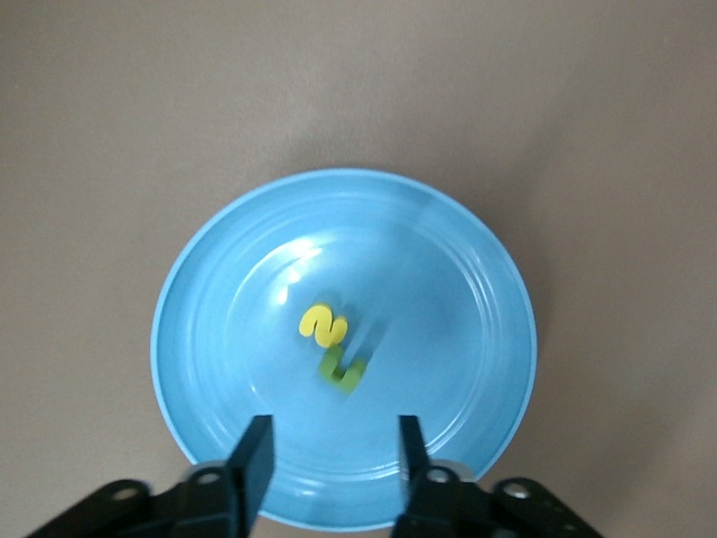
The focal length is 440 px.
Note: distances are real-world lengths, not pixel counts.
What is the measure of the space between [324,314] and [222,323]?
5.4 cm

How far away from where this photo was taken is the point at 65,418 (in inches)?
9.72

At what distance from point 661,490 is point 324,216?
26.8 centimetres

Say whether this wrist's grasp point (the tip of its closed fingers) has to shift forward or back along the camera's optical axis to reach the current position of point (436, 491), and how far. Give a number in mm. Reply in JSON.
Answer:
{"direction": "back", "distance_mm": 56}

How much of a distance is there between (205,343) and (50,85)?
0.492 ft

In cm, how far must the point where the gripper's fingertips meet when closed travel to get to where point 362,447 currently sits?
9.0

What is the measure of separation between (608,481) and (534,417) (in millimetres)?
67

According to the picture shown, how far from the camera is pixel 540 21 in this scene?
217mm

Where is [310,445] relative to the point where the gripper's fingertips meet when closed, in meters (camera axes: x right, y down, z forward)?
(-0.019, 0.035, 0.080)

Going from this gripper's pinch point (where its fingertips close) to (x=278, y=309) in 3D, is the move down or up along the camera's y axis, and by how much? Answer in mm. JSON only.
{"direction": "up", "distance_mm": 43}

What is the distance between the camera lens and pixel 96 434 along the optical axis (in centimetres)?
24.9

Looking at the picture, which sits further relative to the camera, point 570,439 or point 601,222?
point 570,439

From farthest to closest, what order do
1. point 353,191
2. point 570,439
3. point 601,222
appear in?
point 570,439
point 601,222
point 353,191

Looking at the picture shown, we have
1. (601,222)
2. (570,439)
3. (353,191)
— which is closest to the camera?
(353,191)

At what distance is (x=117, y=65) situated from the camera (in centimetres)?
21.4

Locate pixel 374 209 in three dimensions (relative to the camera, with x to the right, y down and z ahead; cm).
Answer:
(0.6, -3.2, 21.6)

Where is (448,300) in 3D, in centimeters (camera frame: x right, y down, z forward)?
(4.6, 1.4, 23.2)

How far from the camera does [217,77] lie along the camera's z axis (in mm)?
217

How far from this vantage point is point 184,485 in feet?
0.370

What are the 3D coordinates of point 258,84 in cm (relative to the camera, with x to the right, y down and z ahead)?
(-5.2, -9.6, 21.8)

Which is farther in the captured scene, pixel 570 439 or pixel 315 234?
pixel 570 439

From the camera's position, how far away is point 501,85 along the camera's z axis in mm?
222

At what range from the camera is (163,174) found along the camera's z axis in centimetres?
22.4

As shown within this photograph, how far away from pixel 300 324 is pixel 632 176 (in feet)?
0.640

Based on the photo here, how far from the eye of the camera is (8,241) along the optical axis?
22.8 cm

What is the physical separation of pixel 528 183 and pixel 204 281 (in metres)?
0.177

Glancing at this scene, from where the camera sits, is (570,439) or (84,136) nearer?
(84,136)
